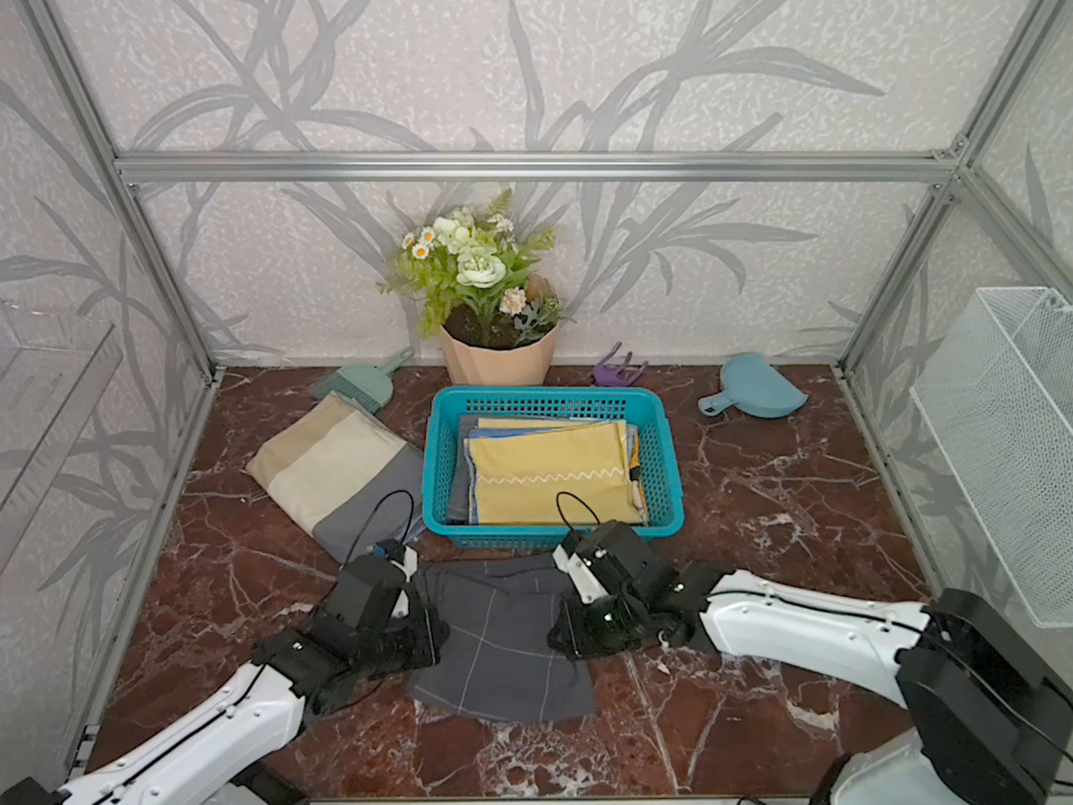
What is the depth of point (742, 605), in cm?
59.0
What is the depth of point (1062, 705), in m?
0.461
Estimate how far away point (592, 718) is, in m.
0.844
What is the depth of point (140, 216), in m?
1.007
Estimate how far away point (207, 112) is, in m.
0.923
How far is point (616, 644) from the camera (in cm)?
75.0
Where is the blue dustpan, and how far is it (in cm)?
(750, 383), 120.2 cm
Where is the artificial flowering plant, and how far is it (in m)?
(468, 272), 0.914 m
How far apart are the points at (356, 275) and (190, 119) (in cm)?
32.6
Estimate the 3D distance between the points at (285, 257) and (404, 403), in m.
0.309
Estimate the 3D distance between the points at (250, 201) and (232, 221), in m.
0.052
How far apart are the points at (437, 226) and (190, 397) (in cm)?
62.7
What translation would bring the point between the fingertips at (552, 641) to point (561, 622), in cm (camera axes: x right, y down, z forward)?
0.8, -3.5, -3.6
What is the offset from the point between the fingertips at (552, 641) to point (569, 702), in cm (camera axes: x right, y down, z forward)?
1.7, 5.6, -5.0
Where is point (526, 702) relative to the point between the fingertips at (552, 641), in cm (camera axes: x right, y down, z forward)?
-3.4, 6.0, -4.1
